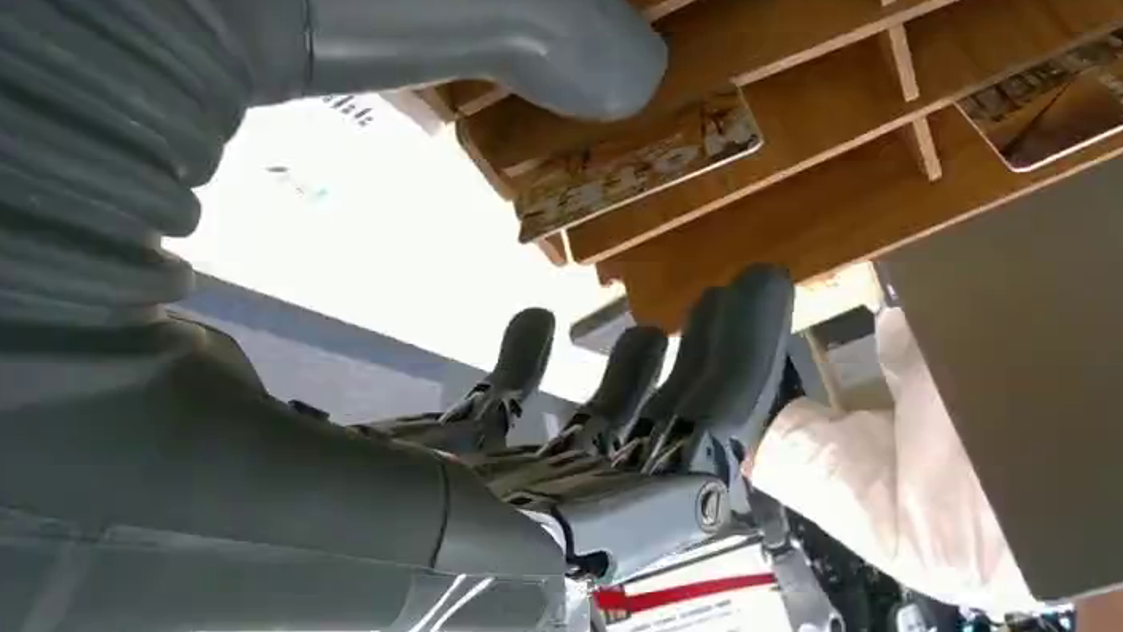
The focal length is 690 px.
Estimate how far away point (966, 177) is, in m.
0.189
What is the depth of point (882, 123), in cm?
17.2
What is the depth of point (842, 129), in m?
0.175
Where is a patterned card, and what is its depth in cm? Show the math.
Position in the image: (633, 167)
Opposite edges: (516, 210), (753, 115)
Apparent size = √((753 − 516)² + (210 − 115)²) = 255 px
Actual size ≈ 5.9 cm
Depth = focal length × actual size ÷ apparent size = 690 × 5.9 ÷ 255 = 16.0 cm
